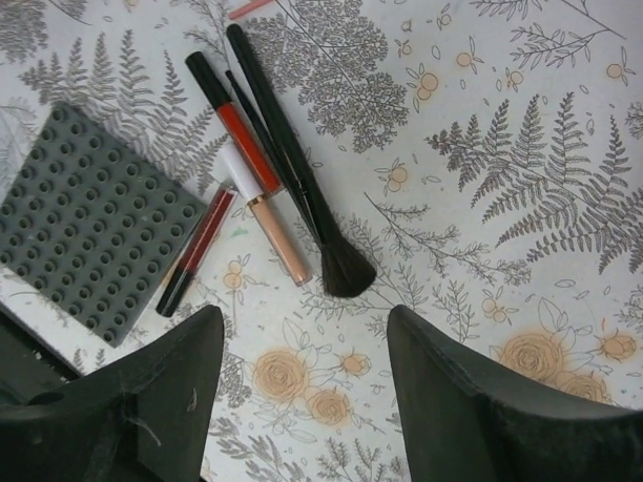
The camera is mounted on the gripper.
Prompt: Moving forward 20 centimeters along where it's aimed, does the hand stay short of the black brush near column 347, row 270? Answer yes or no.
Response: no

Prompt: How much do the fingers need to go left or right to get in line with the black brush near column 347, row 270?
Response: right: 2.7 centimeters

